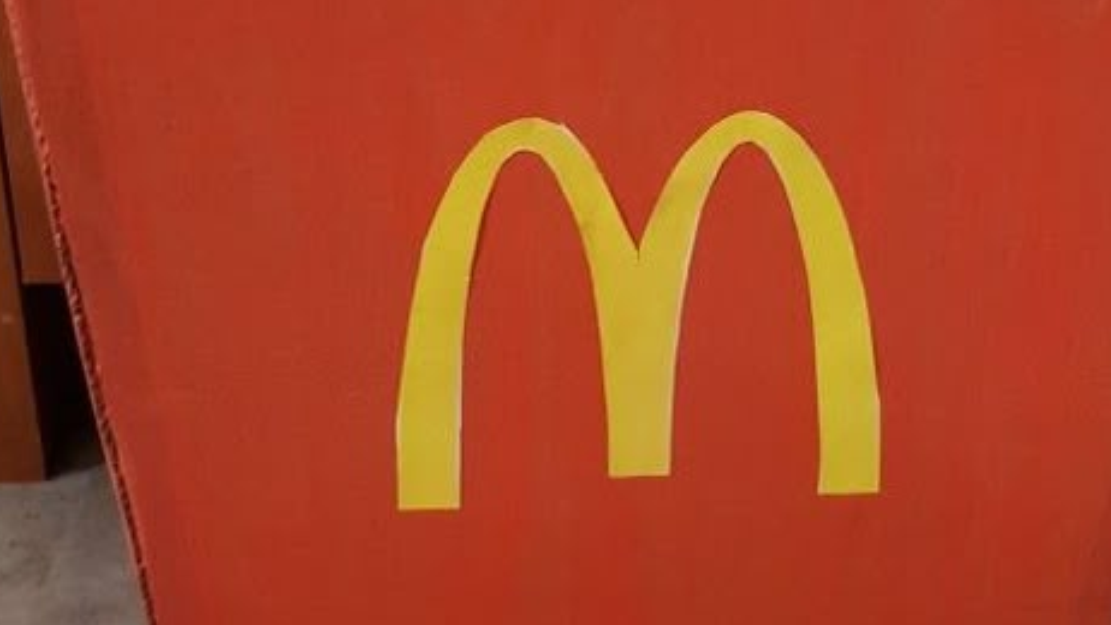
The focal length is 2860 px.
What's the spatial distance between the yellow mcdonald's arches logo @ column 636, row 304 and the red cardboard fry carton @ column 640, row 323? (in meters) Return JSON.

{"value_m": 0.008}

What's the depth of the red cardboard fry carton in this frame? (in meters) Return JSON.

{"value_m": 1.066}

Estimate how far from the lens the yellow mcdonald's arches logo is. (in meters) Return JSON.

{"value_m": 1.063}

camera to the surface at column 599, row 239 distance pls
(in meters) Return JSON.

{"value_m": 1.050}

